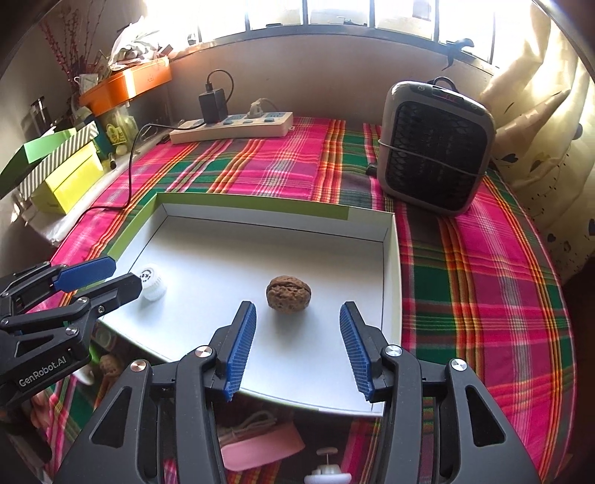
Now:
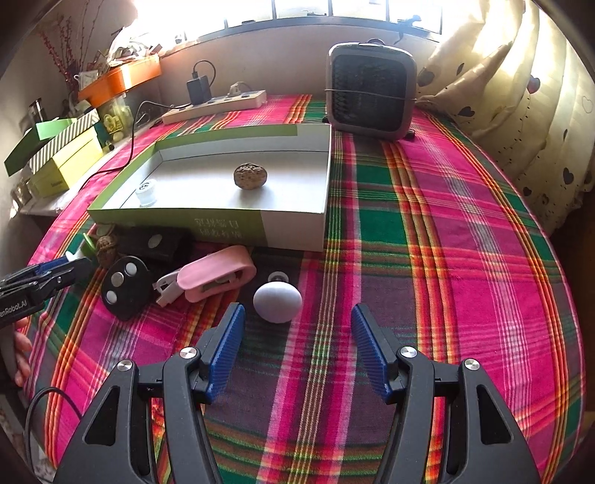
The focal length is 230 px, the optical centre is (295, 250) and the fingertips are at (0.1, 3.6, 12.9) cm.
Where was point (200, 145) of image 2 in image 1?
[215, 208]
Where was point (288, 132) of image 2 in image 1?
[335, 214]
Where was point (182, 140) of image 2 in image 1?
[190, 197]
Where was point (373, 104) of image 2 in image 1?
[438, 174]
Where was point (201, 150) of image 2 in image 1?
[216, 215]
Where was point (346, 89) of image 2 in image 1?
[408, 150]
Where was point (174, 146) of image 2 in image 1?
[181, 203]
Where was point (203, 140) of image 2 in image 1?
[218, 203]
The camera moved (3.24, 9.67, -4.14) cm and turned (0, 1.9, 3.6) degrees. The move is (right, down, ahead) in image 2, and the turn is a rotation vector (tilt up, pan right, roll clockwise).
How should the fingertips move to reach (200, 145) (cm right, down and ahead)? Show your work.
Same point in image 1: (215, 208)
Lens distortion: too large to triangulate
Estimated depth ≈ 24.9 cm
Right of the camera ≈ -11.9 cm
Down from the camera ≈ -13.2 cm
Offset = (right, down, depth) - fingertips = (-11.9, -13.2, 24.9) - (0.1, 3.6, 12.9) = (-12.0, -16.8, 12.0) cm
Would closing now pinch that exact spot? no
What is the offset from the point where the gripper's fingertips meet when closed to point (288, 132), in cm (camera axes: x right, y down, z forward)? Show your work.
Same point in image 1: (335, 214)
Lens distortion: too large to triangulate
Estimated depth ≈ 22.7 cm
Right of the camera ≈ -0.7 cm
Down from the camera ≈ -12.8 cm
Offset = (right, down, depth) - fingertips = (-0.7, -12.8, 22.7) - (0.1, 3.6, 12.9) = (-0.8, -16.4, 9.8) cm
Would closing now pinch that exact spot? no
